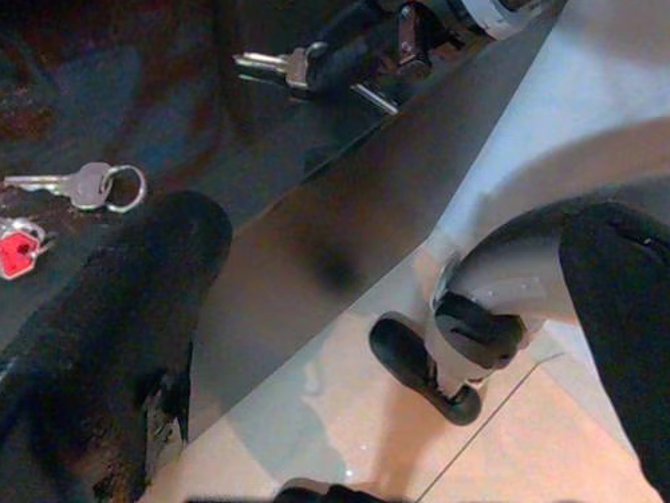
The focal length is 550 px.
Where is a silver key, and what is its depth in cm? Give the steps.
Location: (86, 187)
Edge pixels: (4, 179), (146, 190)
Size in pixels = sqrt((146 - 4)**2 + (190 - 179)**2) = 142 px
True size ~ 7.0 cm
Distance = focal length * true size / size in pixels = 550 * 7.0 / 142 = 27.1 cm
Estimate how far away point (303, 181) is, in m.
0.28
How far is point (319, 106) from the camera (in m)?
0.30
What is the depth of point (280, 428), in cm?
69.6
